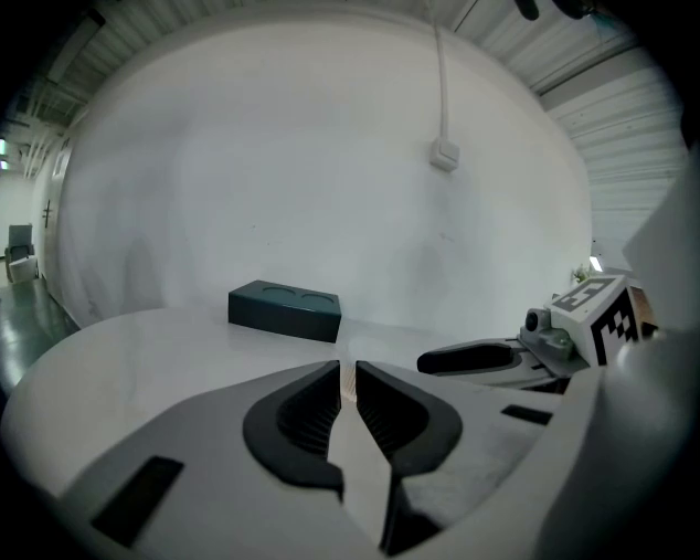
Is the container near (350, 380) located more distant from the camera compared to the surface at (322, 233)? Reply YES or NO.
NO

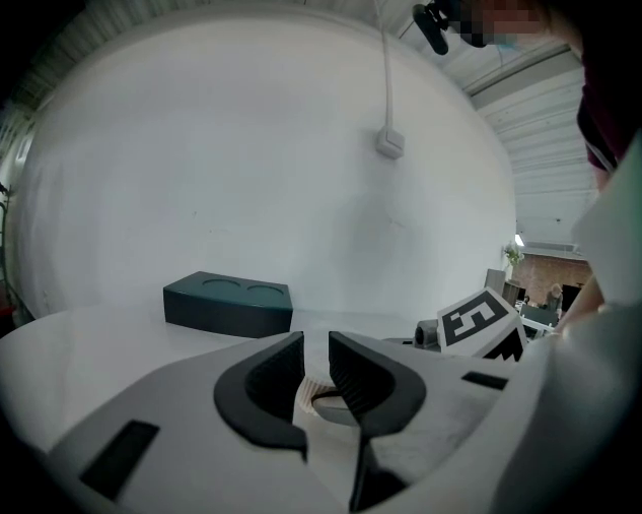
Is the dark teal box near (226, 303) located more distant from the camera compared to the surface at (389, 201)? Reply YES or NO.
NO

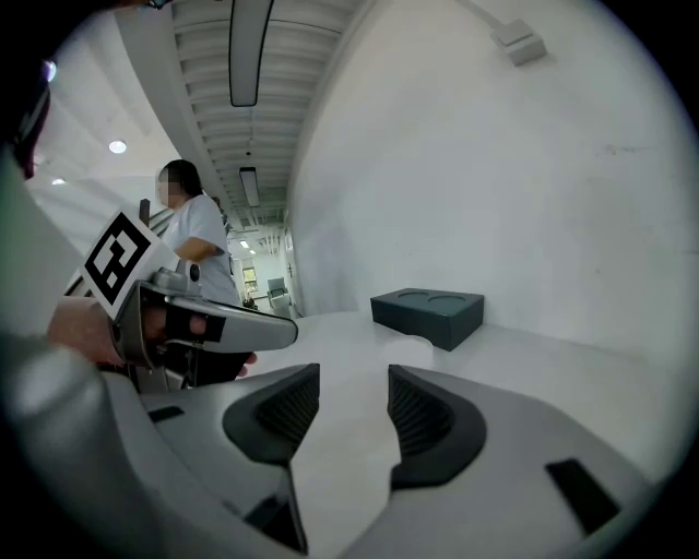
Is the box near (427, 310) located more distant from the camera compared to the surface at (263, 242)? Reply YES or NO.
NO

